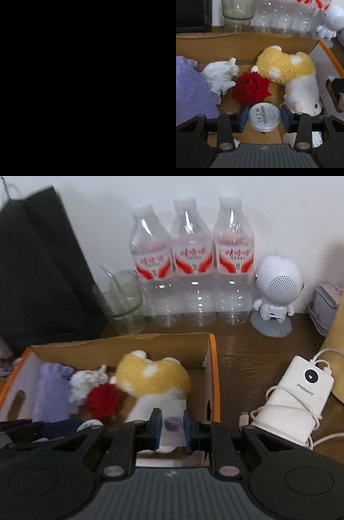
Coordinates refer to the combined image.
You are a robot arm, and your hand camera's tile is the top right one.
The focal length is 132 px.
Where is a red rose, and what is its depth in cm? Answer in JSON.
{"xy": [251, 90], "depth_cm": 18.4}
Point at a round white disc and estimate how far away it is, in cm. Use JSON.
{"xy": [264, 117], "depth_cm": 12.9}
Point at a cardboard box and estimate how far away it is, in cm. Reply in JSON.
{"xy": [234, 45], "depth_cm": 21.2}
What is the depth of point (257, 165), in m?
0.045
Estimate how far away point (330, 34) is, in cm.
35.9
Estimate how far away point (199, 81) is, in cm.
17.6
